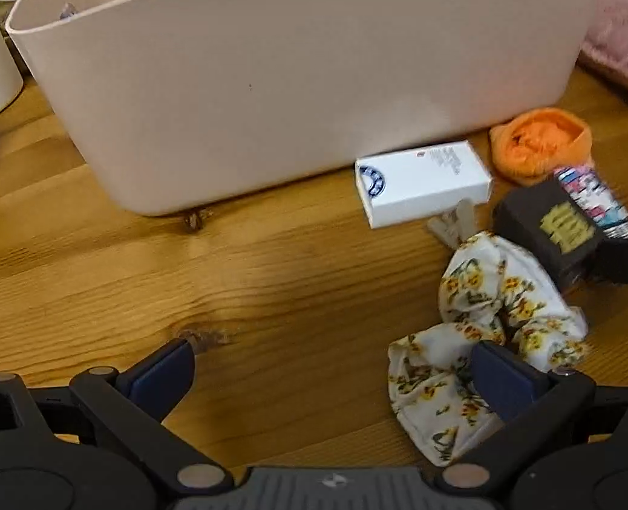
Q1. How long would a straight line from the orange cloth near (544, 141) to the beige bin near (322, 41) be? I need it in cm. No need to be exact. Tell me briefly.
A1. About 13 cm.

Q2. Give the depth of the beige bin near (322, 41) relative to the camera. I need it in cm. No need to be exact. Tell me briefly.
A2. Looks like 15 cm.

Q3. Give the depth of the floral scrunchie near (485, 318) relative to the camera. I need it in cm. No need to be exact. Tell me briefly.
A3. Somewhere near 15 cm.

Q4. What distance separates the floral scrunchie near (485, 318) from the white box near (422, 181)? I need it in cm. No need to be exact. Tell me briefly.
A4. It's about 8 cm.

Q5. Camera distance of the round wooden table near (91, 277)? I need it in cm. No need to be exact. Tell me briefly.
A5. Close to 21 cm.

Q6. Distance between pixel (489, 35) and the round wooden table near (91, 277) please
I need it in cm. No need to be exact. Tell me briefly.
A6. Just about 22 cm.

